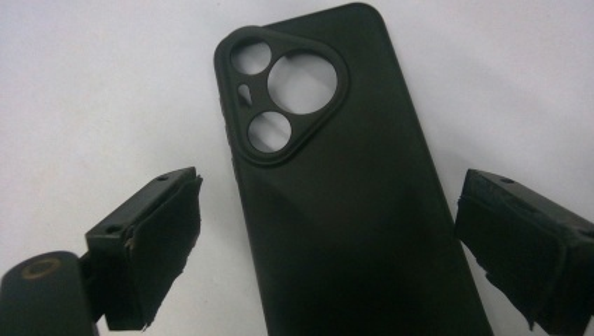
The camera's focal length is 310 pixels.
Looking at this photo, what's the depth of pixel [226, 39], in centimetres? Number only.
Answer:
13.1
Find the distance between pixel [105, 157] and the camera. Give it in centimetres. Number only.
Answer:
13.8
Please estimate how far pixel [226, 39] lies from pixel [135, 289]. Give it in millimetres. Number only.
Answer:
106
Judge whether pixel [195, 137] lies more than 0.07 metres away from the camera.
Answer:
Yes
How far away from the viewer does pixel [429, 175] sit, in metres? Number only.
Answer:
0.114
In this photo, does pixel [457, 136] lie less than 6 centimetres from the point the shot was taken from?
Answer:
No
